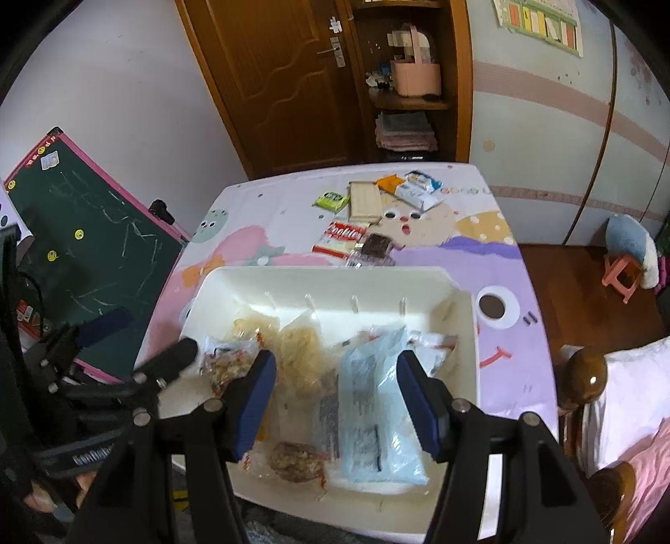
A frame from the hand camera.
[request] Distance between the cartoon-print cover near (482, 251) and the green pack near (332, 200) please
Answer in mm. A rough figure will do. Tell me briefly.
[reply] Just about 278 millimeters.
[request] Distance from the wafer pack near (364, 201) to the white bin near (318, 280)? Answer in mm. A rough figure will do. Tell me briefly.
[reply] approx 209 millimeters
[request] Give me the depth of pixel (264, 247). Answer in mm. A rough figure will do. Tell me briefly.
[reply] Close to 444 millimeters.
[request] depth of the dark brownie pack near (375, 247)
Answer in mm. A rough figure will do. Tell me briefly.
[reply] Roughly 371 millimeters.
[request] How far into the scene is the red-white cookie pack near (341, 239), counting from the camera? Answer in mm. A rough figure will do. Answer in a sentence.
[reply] It's about 398 millimeters away.
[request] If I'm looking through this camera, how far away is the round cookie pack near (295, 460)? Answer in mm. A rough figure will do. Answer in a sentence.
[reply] It's about 195 millimeters away.
